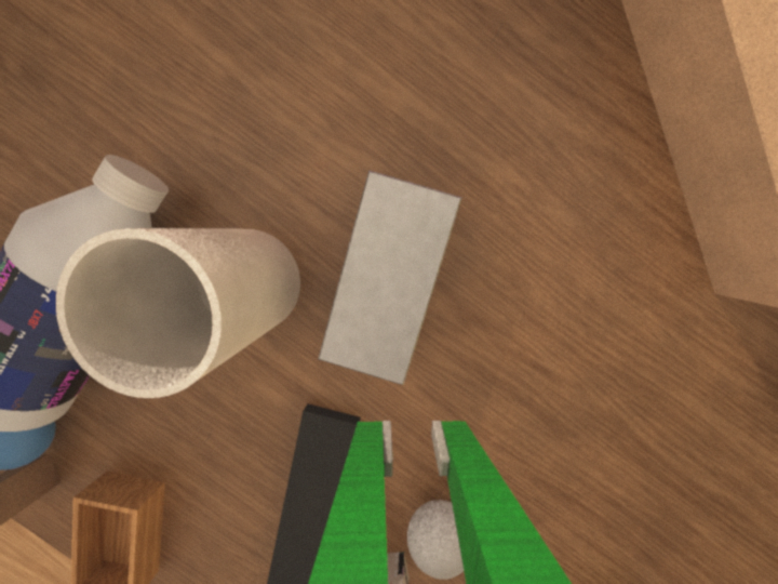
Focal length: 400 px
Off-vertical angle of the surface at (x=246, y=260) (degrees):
0
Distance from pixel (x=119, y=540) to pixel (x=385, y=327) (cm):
25.1
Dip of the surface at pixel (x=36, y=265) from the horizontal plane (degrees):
4
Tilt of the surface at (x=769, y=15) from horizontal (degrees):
0
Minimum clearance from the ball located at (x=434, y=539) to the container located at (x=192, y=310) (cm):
13.9
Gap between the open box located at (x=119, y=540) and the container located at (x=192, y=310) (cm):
12.2
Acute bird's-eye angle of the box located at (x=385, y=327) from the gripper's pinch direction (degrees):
75
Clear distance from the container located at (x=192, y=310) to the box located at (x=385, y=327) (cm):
2.7
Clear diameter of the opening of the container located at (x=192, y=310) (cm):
5.6
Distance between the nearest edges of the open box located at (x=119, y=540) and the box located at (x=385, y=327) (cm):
15.6
